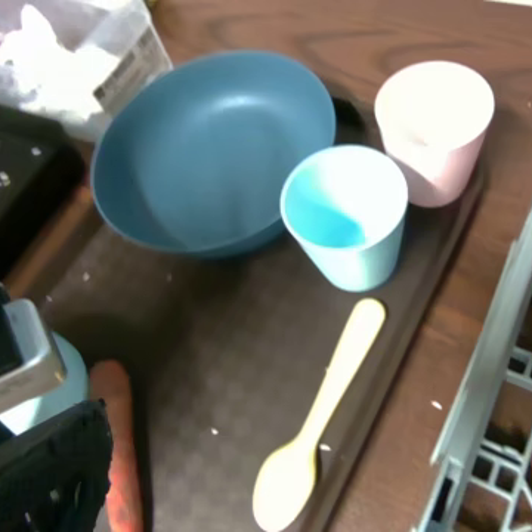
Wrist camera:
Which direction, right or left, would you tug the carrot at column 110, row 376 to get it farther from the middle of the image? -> left
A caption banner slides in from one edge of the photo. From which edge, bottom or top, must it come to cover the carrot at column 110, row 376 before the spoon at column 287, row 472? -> top
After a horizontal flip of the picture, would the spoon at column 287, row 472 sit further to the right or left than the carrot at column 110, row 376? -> left
